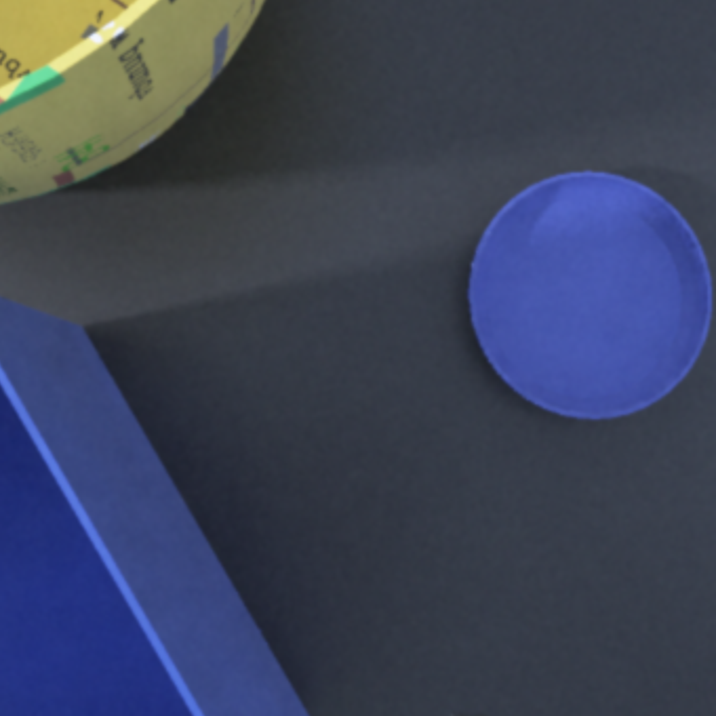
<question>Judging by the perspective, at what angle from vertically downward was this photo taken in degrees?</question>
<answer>4</answer>
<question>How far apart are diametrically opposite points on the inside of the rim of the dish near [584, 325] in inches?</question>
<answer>3.0</answer>
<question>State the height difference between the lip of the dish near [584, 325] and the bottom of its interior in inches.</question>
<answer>0.4</answer>
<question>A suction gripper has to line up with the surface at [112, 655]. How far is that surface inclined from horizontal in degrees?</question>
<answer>0</answer>
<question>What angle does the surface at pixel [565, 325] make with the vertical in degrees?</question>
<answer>90</answer>
